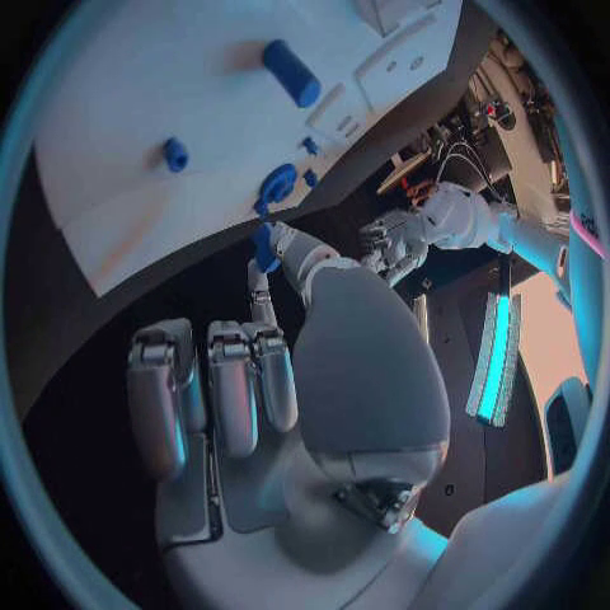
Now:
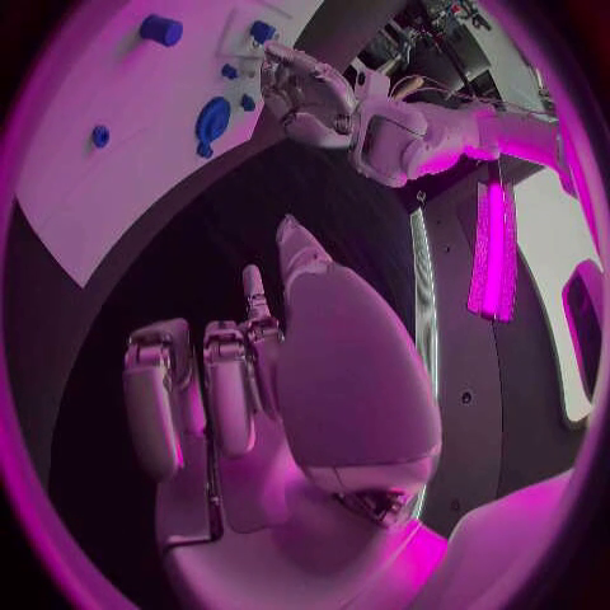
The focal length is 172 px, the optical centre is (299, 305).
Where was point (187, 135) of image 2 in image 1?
[251, 188]
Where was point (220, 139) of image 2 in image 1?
[278, 202]
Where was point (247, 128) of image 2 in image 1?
[298, 197]
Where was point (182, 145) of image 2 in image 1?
[243, 196]
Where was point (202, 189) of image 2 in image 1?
[241, 239]
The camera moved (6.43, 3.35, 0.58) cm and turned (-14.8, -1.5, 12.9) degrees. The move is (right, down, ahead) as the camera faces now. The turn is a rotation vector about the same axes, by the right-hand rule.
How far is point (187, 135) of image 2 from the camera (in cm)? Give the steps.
Same point in image 1: (251, 188)
Lens distortion: too large to triangulate
Depth by eye ≈ 15.8 cm
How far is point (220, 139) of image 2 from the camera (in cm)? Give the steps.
Same point in image 1: (278, 202)
Lens distortion: too large to triangulate
Depth by eye ≈ 22.8 cm
